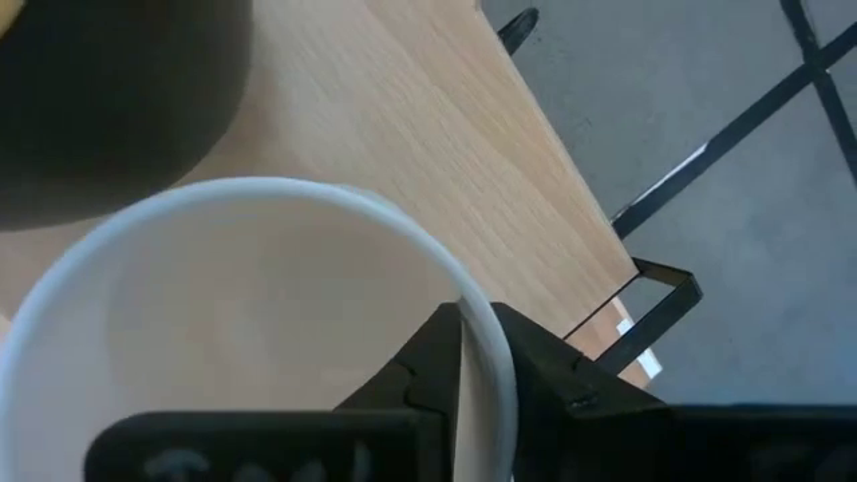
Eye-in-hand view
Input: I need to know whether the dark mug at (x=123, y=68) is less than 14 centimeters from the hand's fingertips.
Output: Yes.
